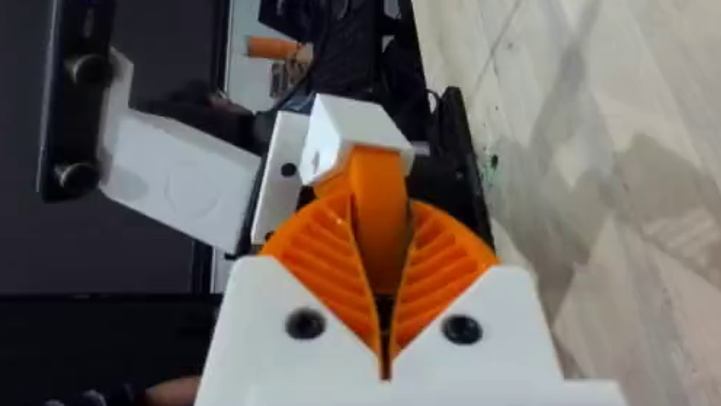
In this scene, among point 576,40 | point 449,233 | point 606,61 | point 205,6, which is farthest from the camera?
point 205,6

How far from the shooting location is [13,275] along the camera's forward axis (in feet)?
5.88

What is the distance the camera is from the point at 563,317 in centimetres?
33.8

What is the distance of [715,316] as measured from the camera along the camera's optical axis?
235 mm

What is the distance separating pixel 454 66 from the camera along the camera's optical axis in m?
0.51

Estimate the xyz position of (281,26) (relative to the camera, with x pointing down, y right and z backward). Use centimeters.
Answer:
(-50.7, -22.8, -151.4)

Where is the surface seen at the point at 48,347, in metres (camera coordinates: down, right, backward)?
(0.339, -0.735, -1.286)

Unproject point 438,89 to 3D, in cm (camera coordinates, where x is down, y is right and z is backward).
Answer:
(-11.9, 8.2, -55.1)

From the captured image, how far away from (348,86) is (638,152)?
2.085 ft

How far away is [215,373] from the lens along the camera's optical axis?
4.66 inches

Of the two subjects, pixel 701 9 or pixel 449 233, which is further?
pixel 701 9

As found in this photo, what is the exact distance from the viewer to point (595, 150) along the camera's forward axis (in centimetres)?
31.4

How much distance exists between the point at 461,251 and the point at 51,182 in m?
0.24

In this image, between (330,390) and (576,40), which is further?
(576,40)

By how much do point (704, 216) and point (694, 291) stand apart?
3.6 cm

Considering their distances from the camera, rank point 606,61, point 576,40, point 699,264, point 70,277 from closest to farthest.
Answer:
point 699,264, point 606,61, point 576,40, point 70,277

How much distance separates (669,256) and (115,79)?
30.0 centimetres

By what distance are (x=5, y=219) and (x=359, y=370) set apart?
2.05 metres

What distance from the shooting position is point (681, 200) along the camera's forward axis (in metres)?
0.25

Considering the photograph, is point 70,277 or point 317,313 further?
point 70,277

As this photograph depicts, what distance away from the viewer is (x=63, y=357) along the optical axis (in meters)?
1.28

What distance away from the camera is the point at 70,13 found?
26.3cm

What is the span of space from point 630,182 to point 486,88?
0.19m
